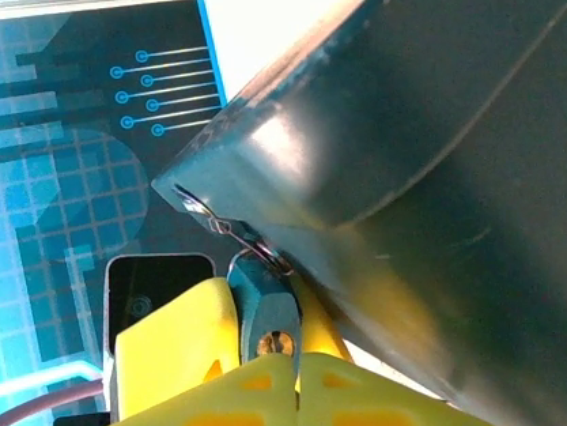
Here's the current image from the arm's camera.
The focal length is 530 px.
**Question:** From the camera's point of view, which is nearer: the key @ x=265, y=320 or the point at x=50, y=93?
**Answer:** the key @ x=265, y=320

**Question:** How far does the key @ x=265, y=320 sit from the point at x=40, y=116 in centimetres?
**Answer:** approximately 70.4 cm

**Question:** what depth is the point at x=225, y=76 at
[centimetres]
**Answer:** approximately 68.6 cm

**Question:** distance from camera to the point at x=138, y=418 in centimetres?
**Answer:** approximately 7.1 cm

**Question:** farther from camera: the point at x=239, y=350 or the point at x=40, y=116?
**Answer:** the point at x=40, y=116

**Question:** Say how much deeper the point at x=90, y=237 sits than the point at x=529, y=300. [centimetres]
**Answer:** approximately 65.2 cm

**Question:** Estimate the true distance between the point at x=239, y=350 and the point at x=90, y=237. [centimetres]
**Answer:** approximately 65.6 cm

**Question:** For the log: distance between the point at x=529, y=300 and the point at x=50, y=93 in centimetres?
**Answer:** approximately 76.0 cm

